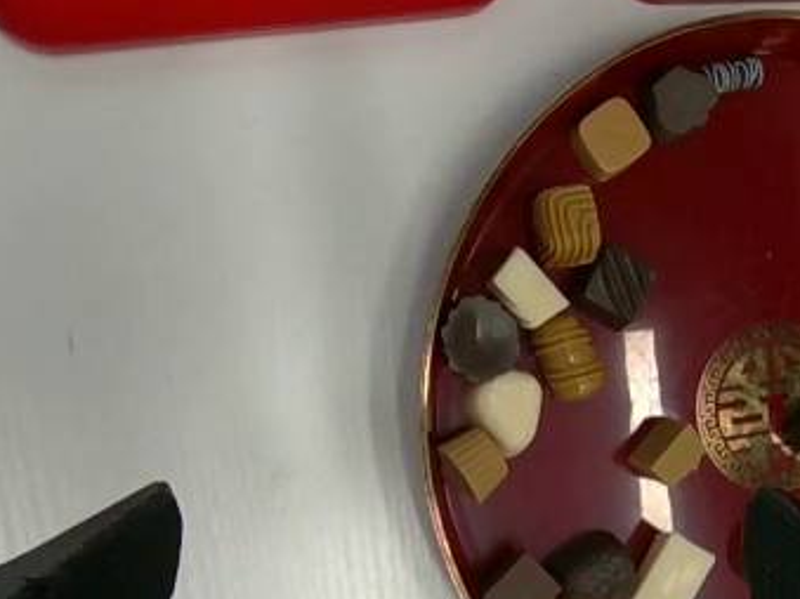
Report the depth value at the gold emblem.
A. 19.5 cm
B. 10.2 cm
C. 71.9 cm
D. 37.4 cm
=> D.
Do you know how wide the chocolate at <617, 286> is?
A. 2.5 cm
B. 15.9 cm
C. 8.5 cm
D. 4.6 cm
=> A.
How much is the distance from the gold emblem at <765, 369> to the chocolate at <617, 286>?
A. 7.8 cm
B. 5.3 cm
C. 3.6 cm
D. 11.4 cm
=> A.
